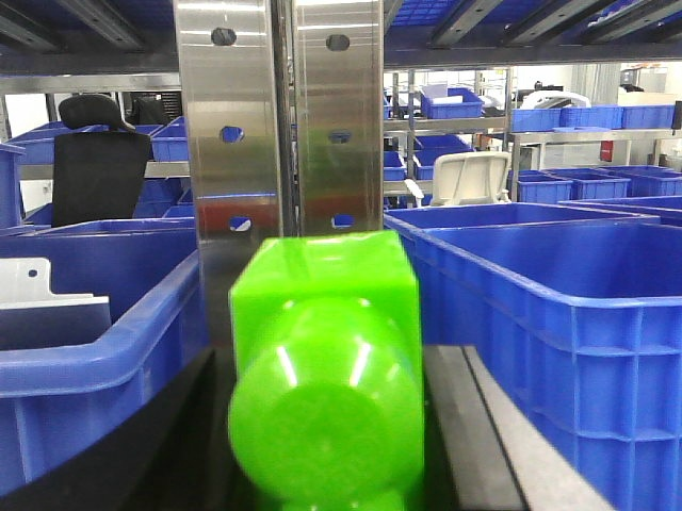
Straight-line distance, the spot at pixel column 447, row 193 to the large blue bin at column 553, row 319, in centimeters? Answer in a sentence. As the crow flies, the spot at pixel column 447, row 193 to the large blue bin at column 553, row 319 is 226.6 centimeters.
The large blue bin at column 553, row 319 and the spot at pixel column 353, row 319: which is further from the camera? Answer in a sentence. Comparing how far the large blue bin at column 553, row 319 and the spot at pixel column 353, row 319 are from the camera, the farther is the large blue bin at column 553, row 319.
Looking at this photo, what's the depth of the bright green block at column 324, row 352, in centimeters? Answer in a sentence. In this image, the depth of the bright green block at column 324, row 352 is roughly 8.2 centimeters.
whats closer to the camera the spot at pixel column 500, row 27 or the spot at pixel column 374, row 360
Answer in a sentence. Of the spot at pixel column 500, row 27 and the spot at pixel column 374, row 360, the shallower in depth is the spot at pixel column 374, row 360.
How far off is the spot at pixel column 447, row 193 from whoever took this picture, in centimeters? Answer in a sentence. The spot at pixel column 447, row 193 appears at a camera distance of 251.4 centimeters.
